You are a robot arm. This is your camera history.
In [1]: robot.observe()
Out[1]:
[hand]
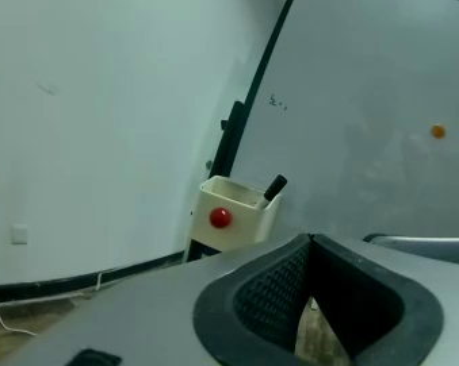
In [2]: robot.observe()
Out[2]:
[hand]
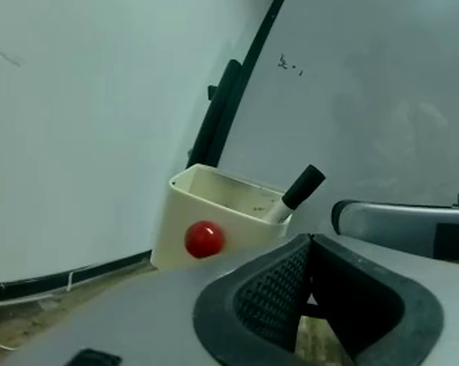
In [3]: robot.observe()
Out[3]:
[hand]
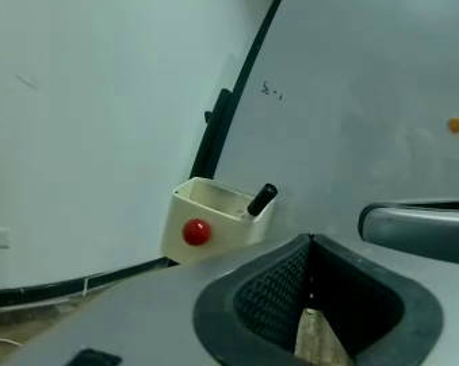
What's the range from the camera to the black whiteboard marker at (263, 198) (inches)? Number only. 9.5
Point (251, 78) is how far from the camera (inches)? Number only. 14.7
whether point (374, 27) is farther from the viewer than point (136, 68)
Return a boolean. false
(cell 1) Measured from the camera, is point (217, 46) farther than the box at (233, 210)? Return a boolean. true
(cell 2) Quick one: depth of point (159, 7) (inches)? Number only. 44.7
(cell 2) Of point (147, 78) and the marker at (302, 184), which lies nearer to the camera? marker at (302, 184)
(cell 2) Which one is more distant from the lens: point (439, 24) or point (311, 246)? point (439, 24)
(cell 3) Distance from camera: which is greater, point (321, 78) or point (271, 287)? point (321, 78)
